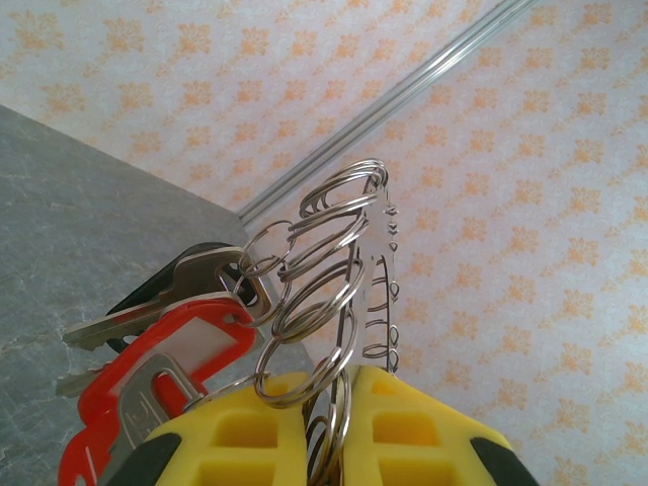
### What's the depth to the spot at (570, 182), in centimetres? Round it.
approx. 73 centimetres

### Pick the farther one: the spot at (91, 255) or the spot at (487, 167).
the spot at (487, 167)

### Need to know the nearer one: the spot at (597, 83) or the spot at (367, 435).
the spot at (367, 435)

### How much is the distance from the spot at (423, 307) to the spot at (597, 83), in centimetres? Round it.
approx. 53 centimetres

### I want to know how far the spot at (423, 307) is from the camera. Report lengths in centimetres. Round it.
approx. 79 centimetres

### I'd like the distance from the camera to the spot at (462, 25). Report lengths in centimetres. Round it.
approx. 83 centimetres

